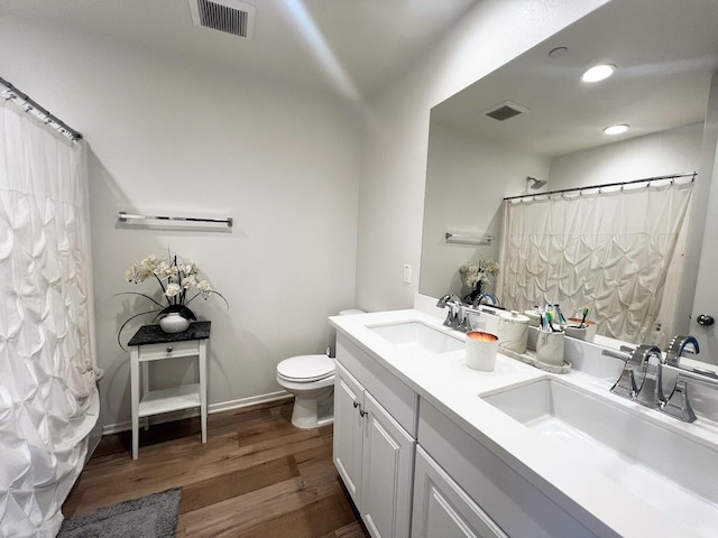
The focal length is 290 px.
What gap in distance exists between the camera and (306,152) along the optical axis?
2.26 meters

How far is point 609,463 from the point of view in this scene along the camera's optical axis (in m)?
0.74

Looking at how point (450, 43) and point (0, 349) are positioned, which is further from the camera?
point (450, 43)

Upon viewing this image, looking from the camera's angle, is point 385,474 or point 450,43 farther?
point 450,43

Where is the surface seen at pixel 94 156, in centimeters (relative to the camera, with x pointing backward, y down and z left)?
(-173, -68, 158)

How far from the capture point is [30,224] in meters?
1.17

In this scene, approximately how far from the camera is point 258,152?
211cm

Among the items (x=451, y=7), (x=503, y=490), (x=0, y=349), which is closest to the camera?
(x=503, y=490)

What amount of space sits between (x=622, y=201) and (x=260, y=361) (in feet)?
7.61

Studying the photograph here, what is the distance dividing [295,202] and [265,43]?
99cm

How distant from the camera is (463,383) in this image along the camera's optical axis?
0.89 meters

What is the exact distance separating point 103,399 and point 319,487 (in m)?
1.52

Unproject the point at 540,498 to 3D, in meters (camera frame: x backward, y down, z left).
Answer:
(-0.56, 0.45, -0.35)

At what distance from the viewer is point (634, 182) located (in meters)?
0.93

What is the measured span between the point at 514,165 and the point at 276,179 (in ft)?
5.26

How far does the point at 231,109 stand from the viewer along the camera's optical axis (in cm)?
201

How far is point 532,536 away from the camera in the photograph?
58 centimetres

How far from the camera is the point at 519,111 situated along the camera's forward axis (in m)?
1.27

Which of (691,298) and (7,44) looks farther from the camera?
(7,44)

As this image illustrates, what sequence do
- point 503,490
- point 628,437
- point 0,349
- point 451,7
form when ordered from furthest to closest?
point 451,7
point 0,349
point 628,437
point 503,490

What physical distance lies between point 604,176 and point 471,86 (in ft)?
2.44

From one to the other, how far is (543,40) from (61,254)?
228 cm

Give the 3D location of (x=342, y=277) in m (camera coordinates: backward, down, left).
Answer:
(-2.51, 0.07, 0.14)
